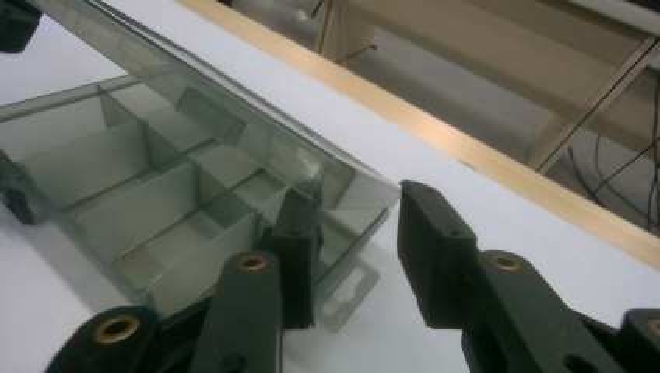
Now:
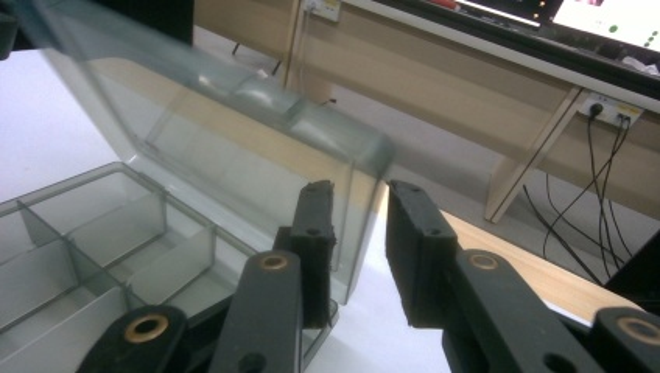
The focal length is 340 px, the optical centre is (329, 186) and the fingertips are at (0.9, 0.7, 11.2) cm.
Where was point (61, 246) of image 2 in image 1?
[136, 127]
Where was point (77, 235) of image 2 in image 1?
[150, 119]
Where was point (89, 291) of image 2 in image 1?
[158, 176]
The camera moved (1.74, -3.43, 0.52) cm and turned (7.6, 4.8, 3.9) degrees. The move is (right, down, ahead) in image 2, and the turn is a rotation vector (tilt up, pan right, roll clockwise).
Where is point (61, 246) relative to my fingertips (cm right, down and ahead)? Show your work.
In image 1: (136, 127)
Lens distortion: small
Corrected for the turn = (136, 127) rotated by (-7.6, -4.8, -3.9) degrees = (97, 185)
Disparity in y = 185 - 246 = -61 px
Pixels from centre = 185 - 186 = -1 px
Depth = (focal length * move down - pixels from centre * move ahead) / disparity = (340 * (-3.43) - (-1) * 0.52) / (-61) = (-1166.2 - (-0.52)) / (-61) = -1165.68 / (-61) = 19.1 cm
Right of the camera: about -15.2 cm
Down from the camera: about 3.4 cm
Offset = (right, down, depth) - fingertips = (-15.2, 3.4, 19.1) - (0.9, 0.7, 11.2) = (-16.1, 2.7, 7.9) cm
If I closed now, would that point be between the fingertips? no
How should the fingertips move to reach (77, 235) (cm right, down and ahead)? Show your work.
In image 1: (150, 119)
Lens distortion: small
Corrected for the turn = (150, 119) rotated by (-7.6, -4.8, -3.9) degrees = (112, 176)
Disparity in y = 176 - 235 = -59 px
Pixels from centre = 176 - 186 = -10 px
Depth = (focal length * move down - pixels from centre * move ahead) / disparity = (340 * (-3.43) - (-10) * 0.52) / (-59) = (-1166.2 - (-5.2)) / (-59) = -1161 / (-59) = 19.7 cm
Right of the camera: about -14.8 cm
Down from the camera: about 2.9 cm
Offset = (right, down, depth) - fingertips = (-14.8, 2.9, 19.7) - (0.9, 0.7, 11.2) = (-15.7, 2.2, 8.5) cm
If I closed now, would that point be between the fingertips? no
